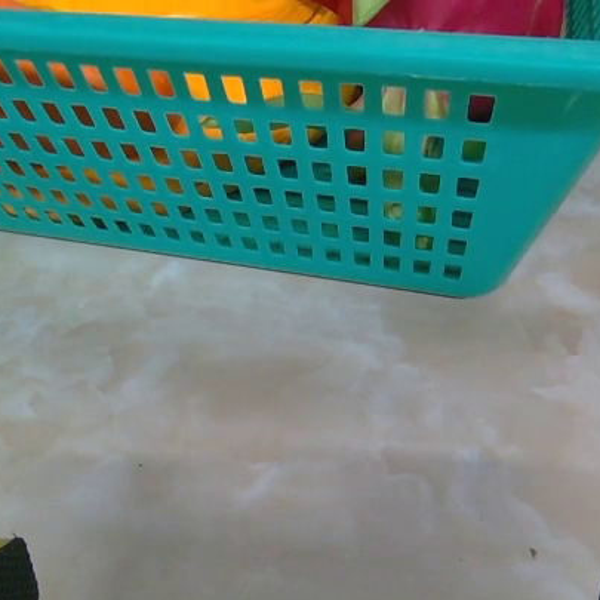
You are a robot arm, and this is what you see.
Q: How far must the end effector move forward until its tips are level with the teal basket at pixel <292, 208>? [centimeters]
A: 13
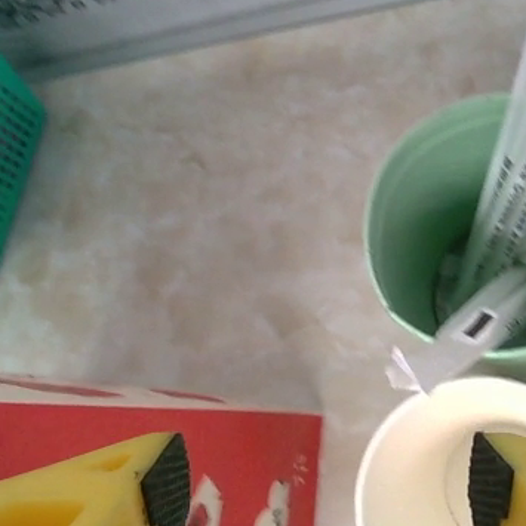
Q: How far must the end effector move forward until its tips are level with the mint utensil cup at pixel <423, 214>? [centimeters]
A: 21
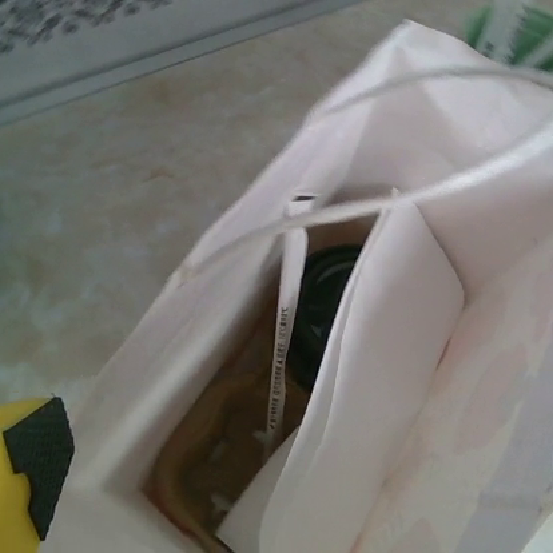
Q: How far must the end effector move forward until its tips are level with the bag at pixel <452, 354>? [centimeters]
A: 18
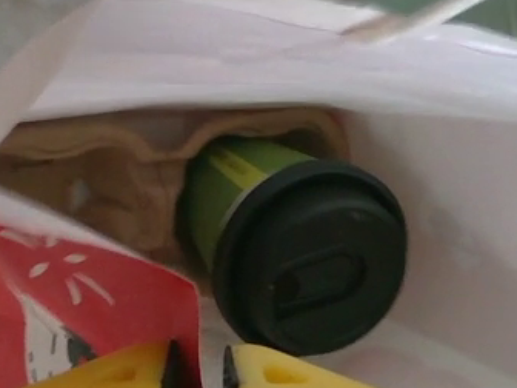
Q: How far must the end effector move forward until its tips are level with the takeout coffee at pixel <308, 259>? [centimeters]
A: 12
